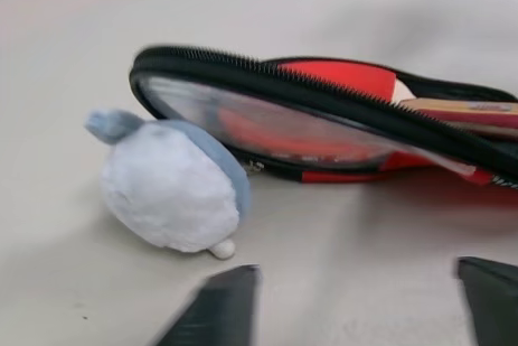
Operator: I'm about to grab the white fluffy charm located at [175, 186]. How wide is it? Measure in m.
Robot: 0.068
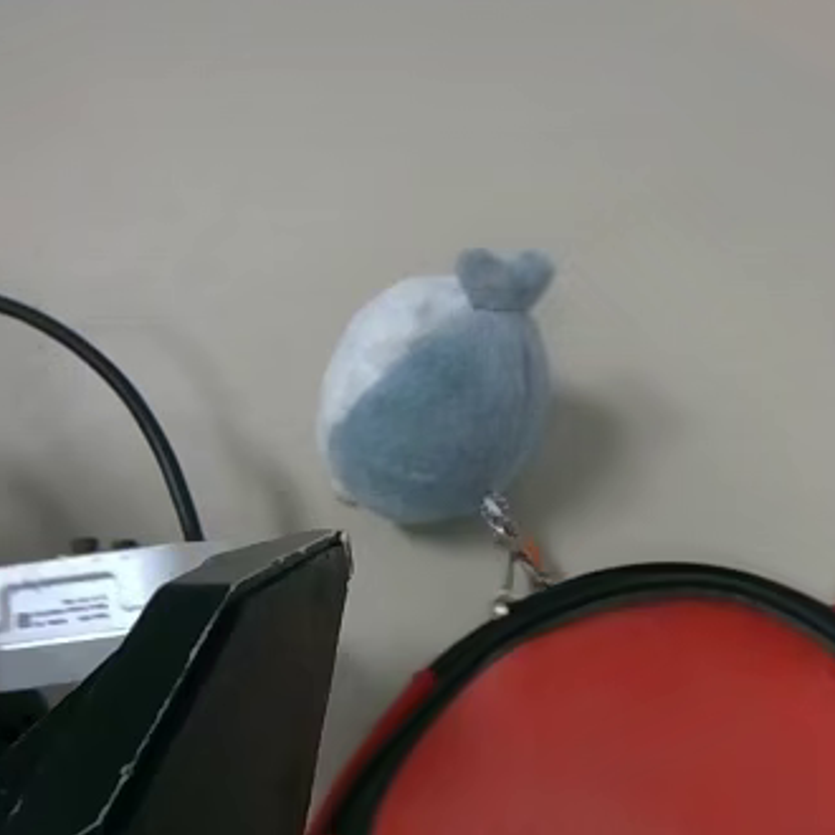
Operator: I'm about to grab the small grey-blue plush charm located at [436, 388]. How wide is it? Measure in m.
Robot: 0.068
